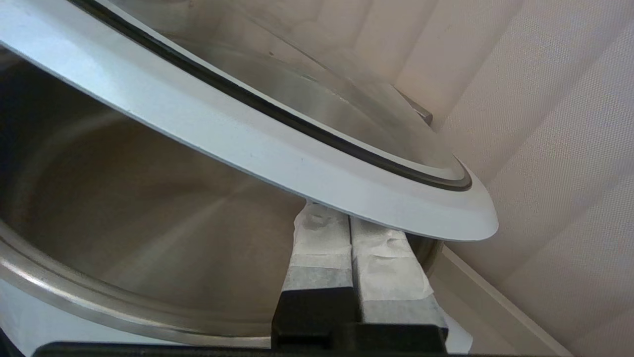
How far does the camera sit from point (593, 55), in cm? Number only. 26.2
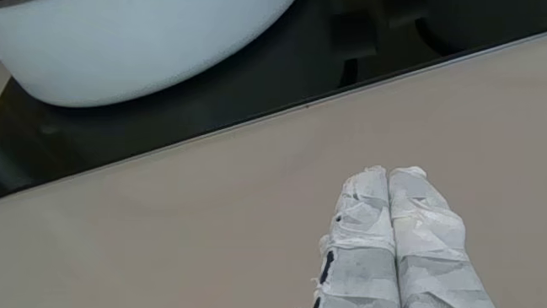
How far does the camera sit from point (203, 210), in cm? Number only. 36.1
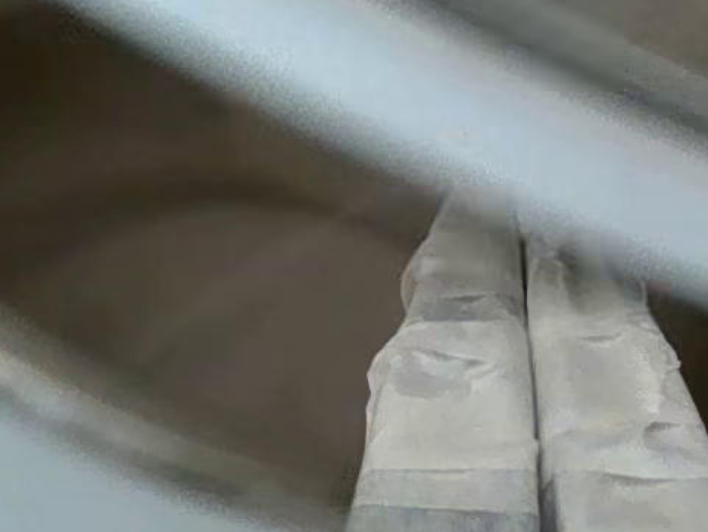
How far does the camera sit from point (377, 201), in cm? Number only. 31.3
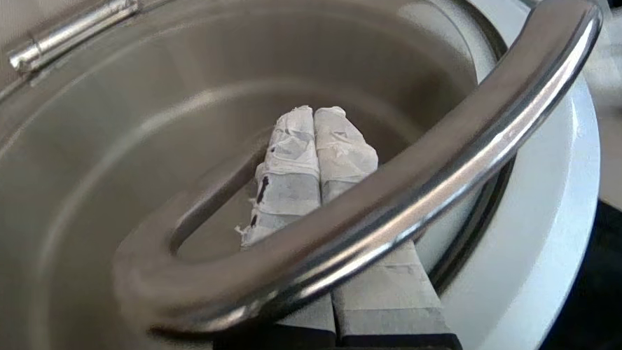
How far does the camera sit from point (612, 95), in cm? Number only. 20.7
